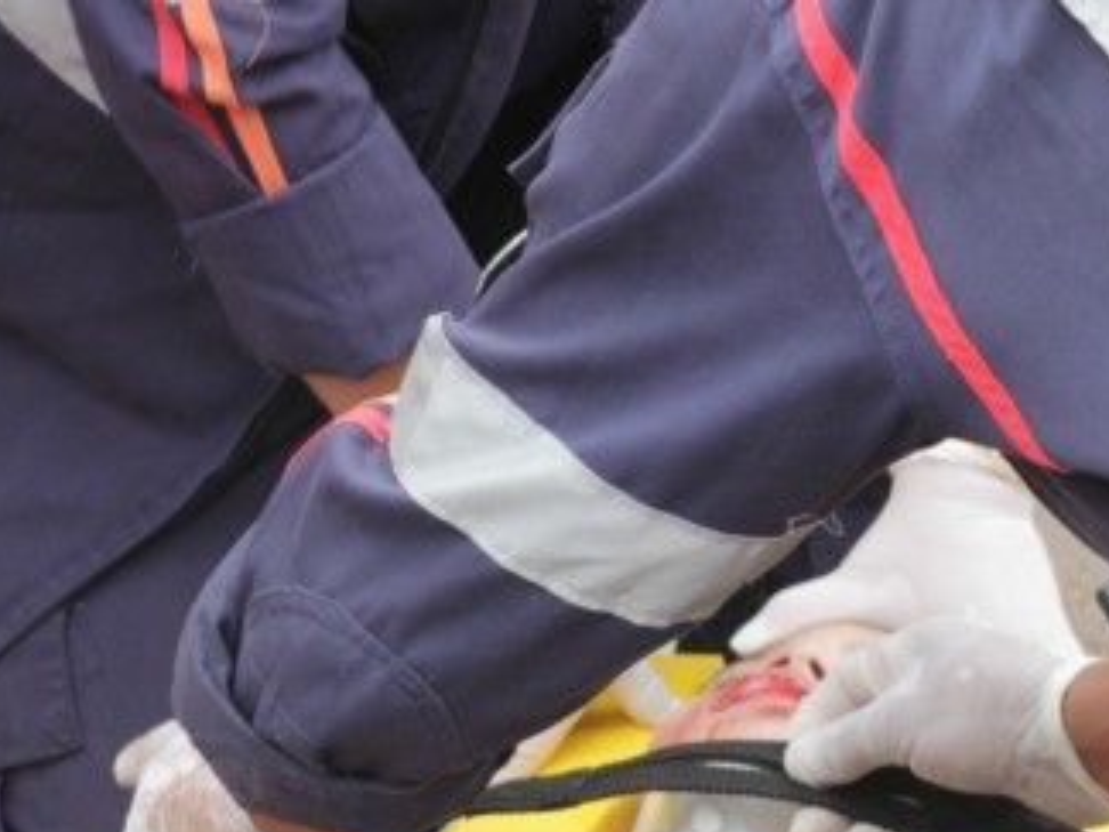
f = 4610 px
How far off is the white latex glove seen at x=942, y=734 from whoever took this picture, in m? The distance from the camera to the white latex glove seen at x=942, y=734 is 2.02 m.
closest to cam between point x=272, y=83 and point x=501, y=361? Of point x=272, y=83 and point x=501, y=361, the lower depth value goes to point x=501, y=361.
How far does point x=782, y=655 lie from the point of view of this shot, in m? Point x=782, y=655 is at a depth of 2.22 m.
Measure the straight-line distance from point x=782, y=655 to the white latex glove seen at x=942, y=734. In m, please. The segment joining point x=782, y=655 and the white latex glove seen at x=942, y=734 has a length of 0.22 m.
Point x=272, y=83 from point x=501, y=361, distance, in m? The actual distance between point x=272, y=83 and point x=501, y=361 is close to 0.49 m.
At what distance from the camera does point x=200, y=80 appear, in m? The distance between the camera and point x=200, y=80 comes out to 2.04 m.
